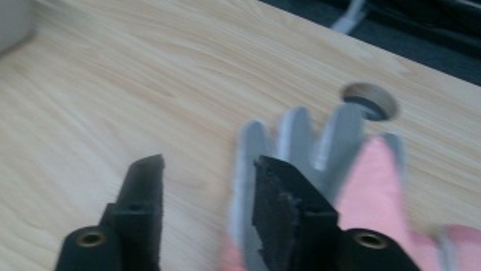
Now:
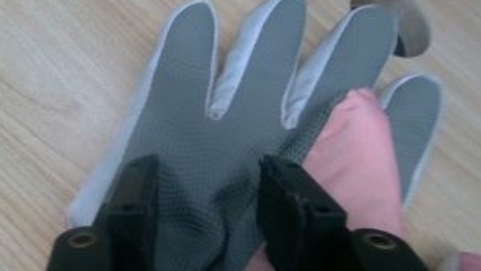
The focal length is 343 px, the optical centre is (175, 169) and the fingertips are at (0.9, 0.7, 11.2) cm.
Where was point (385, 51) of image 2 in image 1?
[357, 124]
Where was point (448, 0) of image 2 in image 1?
[405, 82]
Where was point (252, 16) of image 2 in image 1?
[280, 120]
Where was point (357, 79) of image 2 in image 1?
[353, 140]
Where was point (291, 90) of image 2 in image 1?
[312, 151]
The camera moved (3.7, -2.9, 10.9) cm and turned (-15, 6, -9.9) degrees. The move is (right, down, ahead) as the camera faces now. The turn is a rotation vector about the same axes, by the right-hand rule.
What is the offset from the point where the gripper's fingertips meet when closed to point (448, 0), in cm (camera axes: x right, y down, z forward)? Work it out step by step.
Match in image 1: (405, 82)
Lens distortion: small
With the camera's turn undone = (405, 82) rotated by (15, -6, 9.9) degrees = (393, 28)
Shift in x = 393 - 448 = -55 px
Pixels from centre = 393 - 175 = 218 px
Depth = (focal length * move right - pixels from centre * move ahead) / shift = (343 * 3.7 - 218 * 10.9) / (-55) = (1269.1 - 2376.2) / (-55) = -1107.1 / (-55) = 20.1 cm
Right of the camera ~ 16.2 cm
Down from the camera ~ -10.0 cm
From the fingertips = (right, down, depth) - fingertips = (16.2, -10.0, 20.1) - (0.9, 0.7, 11.2) = (15.3, -10.7, 8.9) cm
Between the fingers? no
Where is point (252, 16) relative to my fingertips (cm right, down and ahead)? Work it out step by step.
Match in image 1: (280, 120)
Lens distortion: small
With the camera's turn undone = (280, 120) rotated by (15, -6, 9.9) degrees = (262, 43)
Shift in y = 43 - 16 = 27 px
Pixels from centre = 43 - 169 = -126 px
Depth = (focal length * move down - pixels from centre * move ahead) / shift = (343 * (-2.9) - (-126) * 10.9) / 27 = (-994.7 - (-1373.4)) / 27 = 378.7 / 27 = 14.0 cm
Right of the camera = (x - centre x) * depth / focal length = (252 - 175) * 14.0 / 343 = 3.1 cm
Down from the camera = (y - centre y) * depth / focal length = (16 - 169) * 14.0 / 343 = -6.2 cm
From the fingertips = (right, down, depth) - fingertips = (3.1, -6.2, 14.0) - (0.9, 0.7, 11.2) = (2.2, -6.9, 2.8) cm
Between the fingers? no
